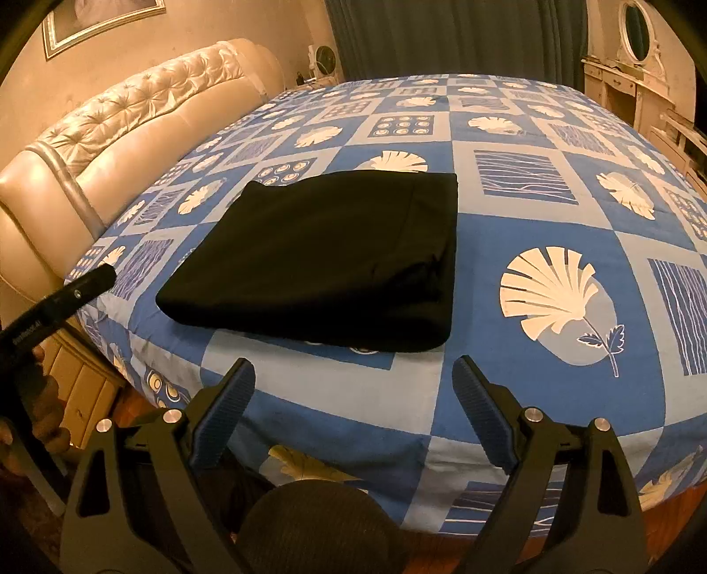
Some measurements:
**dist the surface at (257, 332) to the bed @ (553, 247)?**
Best guess: 12.4 inches.

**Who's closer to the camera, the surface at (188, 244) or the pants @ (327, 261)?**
I'd say the pants @ (327, 261).

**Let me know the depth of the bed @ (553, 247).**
I'd estimate 9.3 inches.

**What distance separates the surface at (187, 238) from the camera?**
About 16.9 inches.

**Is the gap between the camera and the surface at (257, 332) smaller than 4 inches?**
No

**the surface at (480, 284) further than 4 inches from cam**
Yes

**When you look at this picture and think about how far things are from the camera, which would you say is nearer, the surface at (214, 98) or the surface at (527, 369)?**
It's the surface at (527, 369).

